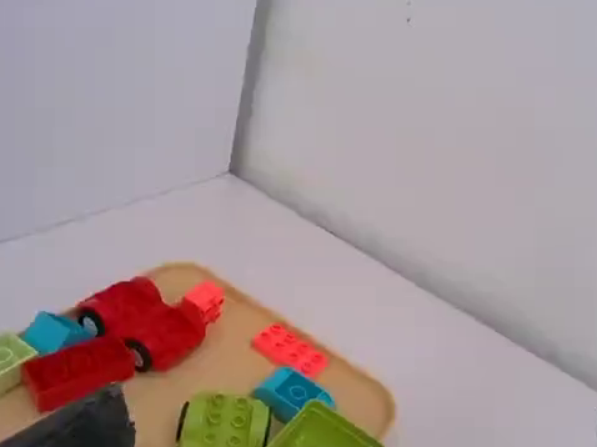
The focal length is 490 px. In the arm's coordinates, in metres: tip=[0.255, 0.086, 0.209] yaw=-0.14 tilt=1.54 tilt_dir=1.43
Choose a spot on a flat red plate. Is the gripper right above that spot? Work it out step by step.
Flat red plate: at (291, 351)
Where the gripper would land: below the picture
Offset right in the picture ≈ 0.001 m
Offset up in the picture ≈ 0.269 m
Picture right, in the arm's axes = (cos(yaw), sin(yaw)) = (cos(-0.14), sin(-0.14)) = (0.990, -0.140)
Picture up, in the arm's axes = (-sin(yaw), cos(yaw)) = (0.140, 0.990)
Move = offset right × picture right + offset up × picture up = 0.001 × (0.990, -0.140) + 0.269 × (0.140, 0.990) = (0.039, 0.266) m
New position = tip + move = (0.255, 0.086) + (0.039, 0.266) = (0.294, 0.352) m
Length of the move = √(0.039² + 0.266²) = 0.269 m
Lined up (within 0.02 m)? 0.269 ≥ 0.02, so no
